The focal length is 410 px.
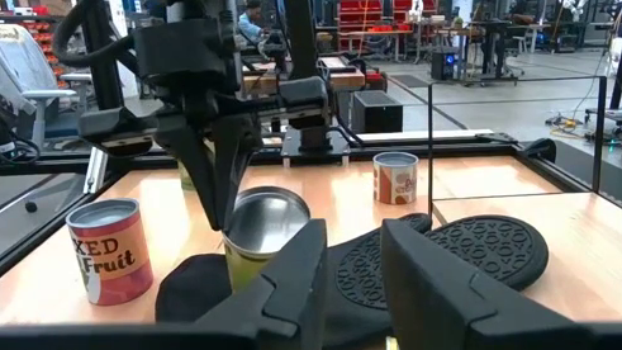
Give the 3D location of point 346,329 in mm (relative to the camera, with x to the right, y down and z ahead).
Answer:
(28, 120, 321)

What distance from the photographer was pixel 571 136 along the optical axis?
3.25m

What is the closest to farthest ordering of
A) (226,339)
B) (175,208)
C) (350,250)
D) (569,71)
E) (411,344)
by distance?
(226,339), (411,344), (350,250), (175,208), (569,71)

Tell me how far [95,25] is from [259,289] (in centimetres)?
74.2

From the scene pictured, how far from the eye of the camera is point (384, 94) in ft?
8.54

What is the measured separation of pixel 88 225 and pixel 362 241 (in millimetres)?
262

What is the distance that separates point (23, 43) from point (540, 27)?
5160 millimetres

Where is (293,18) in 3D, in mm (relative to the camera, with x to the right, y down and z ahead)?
(-28, -247, 651)

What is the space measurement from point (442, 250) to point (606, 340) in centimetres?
4.8

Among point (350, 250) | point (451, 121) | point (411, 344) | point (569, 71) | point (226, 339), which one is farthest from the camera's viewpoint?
point (569, 71)

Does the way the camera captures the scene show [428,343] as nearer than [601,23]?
Yes

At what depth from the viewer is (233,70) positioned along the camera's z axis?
0.30 meters

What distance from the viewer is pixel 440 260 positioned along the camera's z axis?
0.261ft

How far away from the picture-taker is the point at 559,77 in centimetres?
472.7

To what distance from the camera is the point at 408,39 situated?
16.162 feet

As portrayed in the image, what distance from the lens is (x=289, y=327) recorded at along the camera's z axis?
55 millimetres

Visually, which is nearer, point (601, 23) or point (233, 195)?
point (233, 195)

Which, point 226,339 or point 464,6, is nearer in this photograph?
point 226,339

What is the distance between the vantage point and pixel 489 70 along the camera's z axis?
198.29 inches

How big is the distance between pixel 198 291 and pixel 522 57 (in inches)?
234.20

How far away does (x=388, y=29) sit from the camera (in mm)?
4760

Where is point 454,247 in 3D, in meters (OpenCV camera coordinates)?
(0.127, 0.064, 0.362)

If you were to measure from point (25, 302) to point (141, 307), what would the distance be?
0.404 ft
